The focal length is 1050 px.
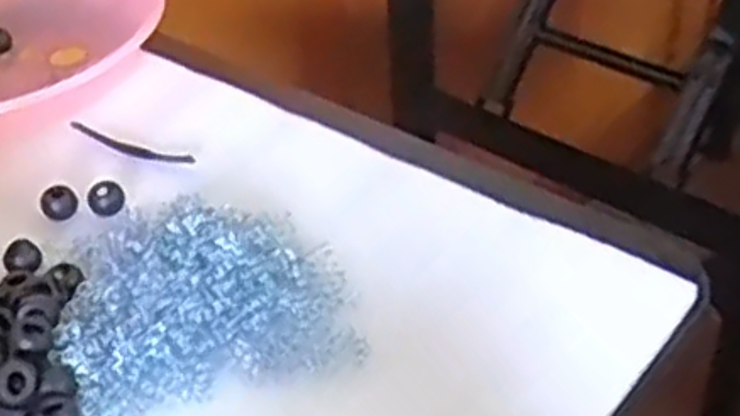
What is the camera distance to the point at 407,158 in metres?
0.509

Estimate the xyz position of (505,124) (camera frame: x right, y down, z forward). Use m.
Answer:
(0.118, -0.073, 0.926)

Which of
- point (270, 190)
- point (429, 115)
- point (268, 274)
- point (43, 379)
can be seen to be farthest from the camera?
point (429, 115)

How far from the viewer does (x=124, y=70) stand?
0.587 metres

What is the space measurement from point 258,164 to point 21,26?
22.0cm

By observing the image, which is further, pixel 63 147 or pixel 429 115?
pixel 429 115

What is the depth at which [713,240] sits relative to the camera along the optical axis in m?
0.840

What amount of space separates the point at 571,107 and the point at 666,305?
997mm

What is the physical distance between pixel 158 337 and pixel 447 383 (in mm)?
119

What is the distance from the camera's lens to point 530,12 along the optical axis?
0.893 meters

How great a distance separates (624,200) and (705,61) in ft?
0.451

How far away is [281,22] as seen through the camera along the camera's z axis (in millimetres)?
909

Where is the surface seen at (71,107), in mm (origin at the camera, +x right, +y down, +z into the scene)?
(-163, -55, 564)

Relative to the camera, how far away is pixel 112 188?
0.504 meters

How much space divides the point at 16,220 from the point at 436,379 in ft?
0.761

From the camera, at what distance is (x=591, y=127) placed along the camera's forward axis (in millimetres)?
1406

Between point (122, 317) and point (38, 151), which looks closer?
point (122, 317)

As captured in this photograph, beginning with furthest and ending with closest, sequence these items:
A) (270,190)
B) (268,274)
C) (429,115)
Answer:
(429,115) → (270,190) → (268,274)

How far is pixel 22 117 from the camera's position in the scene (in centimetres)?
55.8

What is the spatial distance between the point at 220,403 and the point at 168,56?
265 millimetres

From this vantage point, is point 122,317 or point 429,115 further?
point 429,115

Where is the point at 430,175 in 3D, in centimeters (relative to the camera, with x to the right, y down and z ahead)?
(2.9, -1.6, 49.8)

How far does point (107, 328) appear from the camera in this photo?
0.430m
